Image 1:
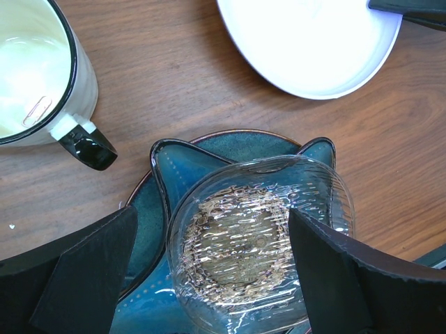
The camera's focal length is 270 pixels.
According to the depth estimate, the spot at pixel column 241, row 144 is 22.6cm from the camera.
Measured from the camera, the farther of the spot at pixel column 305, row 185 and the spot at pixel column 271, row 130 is the spot at pixel column 271, row 130.
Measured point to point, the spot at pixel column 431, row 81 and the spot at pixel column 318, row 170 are 22.6cm apart.
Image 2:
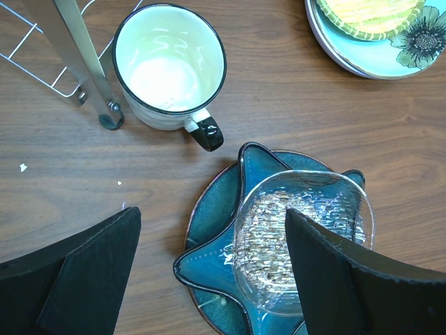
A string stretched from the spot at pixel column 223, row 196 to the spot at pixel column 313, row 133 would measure 14.5cm.
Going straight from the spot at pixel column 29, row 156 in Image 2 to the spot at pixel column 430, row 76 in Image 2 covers 52.4cm.
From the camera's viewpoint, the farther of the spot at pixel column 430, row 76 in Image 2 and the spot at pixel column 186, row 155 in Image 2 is the spot at pixel column 430, row 76 in Image 2.
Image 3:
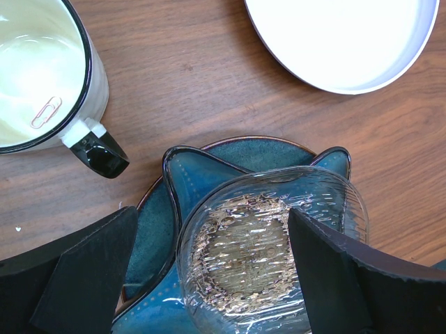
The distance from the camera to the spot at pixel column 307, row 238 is 11.5cm.
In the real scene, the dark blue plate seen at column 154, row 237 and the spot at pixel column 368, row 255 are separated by 16.1cm, point to point.
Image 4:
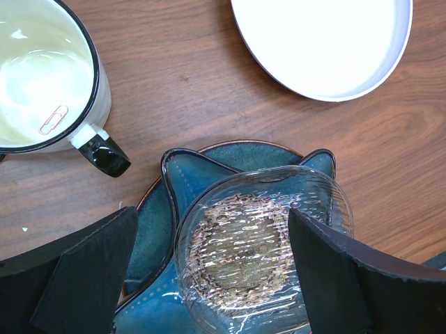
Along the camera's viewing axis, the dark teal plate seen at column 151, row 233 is 21.9cm out.
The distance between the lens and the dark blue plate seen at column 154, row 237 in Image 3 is 20.7cm.
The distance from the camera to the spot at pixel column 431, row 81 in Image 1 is 31.3cm.
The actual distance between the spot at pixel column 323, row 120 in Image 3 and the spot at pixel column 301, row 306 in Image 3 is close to 17.0cm.
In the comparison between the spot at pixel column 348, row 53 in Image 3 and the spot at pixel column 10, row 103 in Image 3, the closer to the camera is the spot at pixel column 10, row 103 in Image 3.
